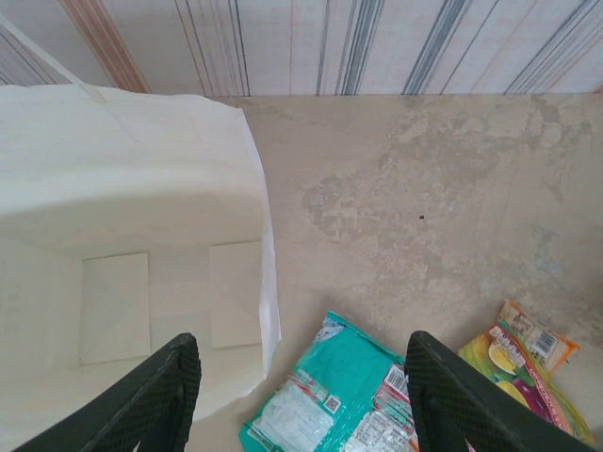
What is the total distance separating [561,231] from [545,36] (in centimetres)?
21.9

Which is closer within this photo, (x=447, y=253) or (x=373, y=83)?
(x=447, y=253)

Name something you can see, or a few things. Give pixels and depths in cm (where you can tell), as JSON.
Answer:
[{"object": "table", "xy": [405, 189], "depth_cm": 43.9}, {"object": "paper bag", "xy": [141, 179]}]

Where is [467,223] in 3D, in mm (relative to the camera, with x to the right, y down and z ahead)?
(200, 0, 429)

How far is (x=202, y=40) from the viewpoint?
0.38m

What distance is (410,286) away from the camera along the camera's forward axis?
406 mm

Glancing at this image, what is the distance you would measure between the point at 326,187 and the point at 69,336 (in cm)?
31.6

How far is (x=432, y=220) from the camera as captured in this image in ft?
1.41

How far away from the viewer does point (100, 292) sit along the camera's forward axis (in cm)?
39.4

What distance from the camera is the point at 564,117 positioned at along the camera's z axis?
476 mm

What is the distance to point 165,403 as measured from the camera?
7.7 centimetres

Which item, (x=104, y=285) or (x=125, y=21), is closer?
(x=125, y=21)

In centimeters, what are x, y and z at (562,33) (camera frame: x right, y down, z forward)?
(28.5, -20.4, 39.0)

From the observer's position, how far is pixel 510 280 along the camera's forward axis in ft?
1.35

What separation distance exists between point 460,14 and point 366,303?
0.31m

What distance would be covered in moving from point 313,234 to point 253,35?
0.22 meters

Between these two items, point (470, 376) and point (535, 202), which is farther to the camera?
point (535, 202)

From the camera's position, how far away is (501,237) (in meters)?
0.43
